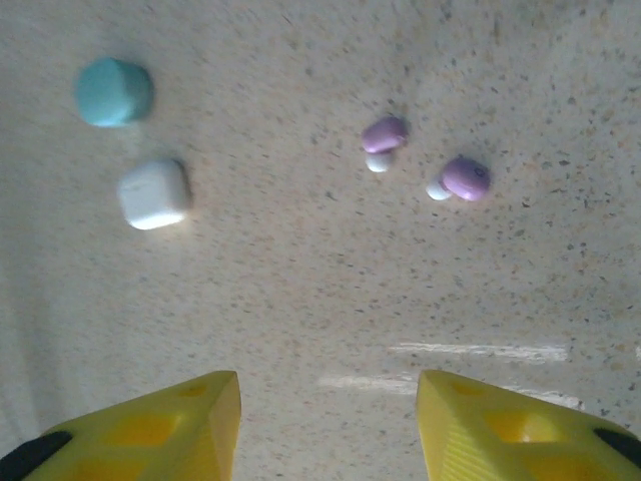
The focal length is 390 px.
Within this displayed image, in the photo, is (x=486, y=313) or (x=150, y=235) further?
(x=150, y=235)

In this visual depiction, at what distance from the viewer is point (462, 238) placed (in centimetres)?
18.9

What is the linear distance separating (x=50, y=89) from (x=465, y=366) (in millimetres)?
391

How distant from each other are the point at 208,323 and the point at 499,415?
0.252 m

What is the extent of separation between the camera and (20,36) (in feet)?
1.127

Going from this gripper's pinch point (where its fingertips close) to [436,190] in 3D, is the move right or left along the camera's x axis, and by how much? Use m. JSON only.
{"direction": "right", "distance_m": 0.052}

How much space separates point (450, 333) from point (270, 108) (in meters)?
0.160

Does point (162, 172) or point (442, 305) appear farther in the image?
point (162, 172)

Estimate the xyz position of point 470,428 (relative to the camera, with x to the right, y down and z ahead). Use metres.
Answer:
(0.024, 0.030, 0.063)

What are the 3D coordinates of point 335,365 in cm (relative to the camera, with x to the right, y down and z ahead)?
(0.8, 7.4, 24.1)

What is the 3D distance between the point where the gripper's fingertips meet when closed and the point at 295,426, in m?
0.197

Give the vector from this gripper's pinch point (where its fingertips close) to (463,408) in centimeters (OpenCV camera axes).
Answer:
(2.4, -0.5, -2.3)

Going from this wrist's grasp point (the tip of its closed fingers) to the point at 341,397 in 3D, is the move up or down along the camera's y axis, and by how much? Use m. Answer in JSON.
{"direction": "down", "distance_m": 0.060}

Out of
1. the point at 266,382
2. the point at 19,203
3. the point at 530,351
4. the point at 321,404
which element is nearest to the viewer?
the point at 530,351

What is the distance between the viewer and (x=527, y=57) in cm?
16.2

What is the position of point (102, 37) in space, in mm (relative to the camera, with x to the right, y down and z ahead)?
(-164, -155, 290)

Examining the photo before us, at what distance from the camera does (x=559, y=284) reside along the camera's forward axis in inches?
6.77

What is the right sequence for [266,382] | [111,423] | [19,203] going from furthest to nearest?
[19,203]
[266,382]
[111,423]

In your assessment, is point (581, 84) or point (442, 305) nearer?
point (581, 84)

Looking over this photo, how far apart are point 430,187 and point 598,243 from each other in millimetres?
73

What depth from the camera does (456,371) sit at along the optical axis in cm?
20.3

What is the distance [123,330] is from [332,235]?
0.237 metres

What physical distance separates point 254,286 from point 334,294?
6.0 cm

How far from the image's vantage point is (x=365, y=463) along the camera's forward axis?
9.60 inches

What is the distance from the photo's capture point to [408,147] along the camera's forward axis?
0.636 feet

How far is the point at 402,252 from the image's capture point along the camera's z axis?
20.6 centimetres

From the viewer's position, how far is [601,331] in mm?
167
